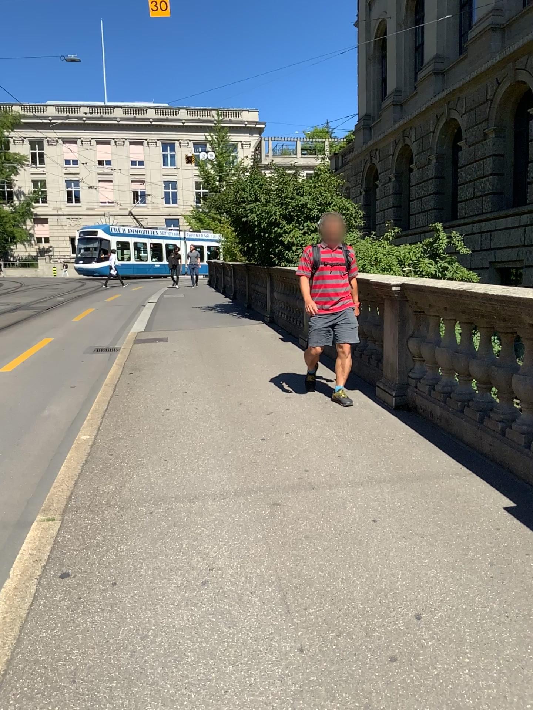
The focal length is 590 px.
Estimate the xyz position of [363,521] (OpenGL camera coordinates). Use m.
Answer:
(0.48, -0.84, -2.95)

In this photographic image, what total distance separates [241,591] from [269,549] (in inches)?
13.9

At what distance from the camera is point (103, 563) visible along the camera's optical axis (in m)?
2.65

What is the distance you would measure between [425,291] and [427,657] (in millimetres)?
2798

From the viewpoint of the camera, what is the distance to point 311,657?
6.57 ft

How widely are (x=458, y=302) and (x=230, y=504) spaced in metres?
2.04

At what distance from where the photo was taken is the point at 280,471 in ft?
12.1

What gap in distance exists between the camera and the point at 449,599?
2293 millimetres

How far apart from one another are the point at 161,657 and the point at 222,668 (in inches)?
8.7

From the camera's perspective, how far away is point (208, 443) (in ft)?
13.7

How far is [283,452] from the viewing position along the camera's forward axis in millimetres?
4008

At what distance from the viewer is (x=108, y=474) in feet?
11.9

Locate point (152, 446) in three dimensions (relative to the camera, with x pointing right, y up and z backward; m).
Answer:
(-0.79, -0.65, -4.09)

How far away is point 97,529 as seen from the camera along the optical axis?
2.96 meters

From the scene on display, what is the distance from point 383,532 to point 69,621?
1.44m

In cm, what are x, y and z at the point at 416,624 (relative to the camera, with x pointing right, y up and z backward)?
(54, -99, -215)

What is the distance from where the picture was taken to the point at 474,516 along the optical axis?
295 cm
